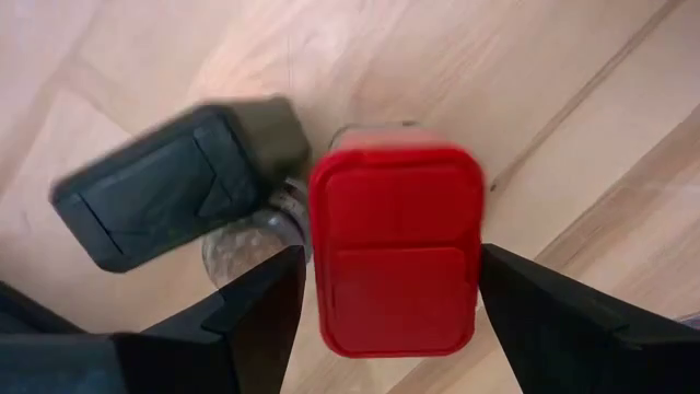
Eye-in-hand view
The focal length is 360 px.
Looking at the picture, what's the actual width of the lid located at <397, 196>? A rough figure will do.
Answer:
5 centimetres.
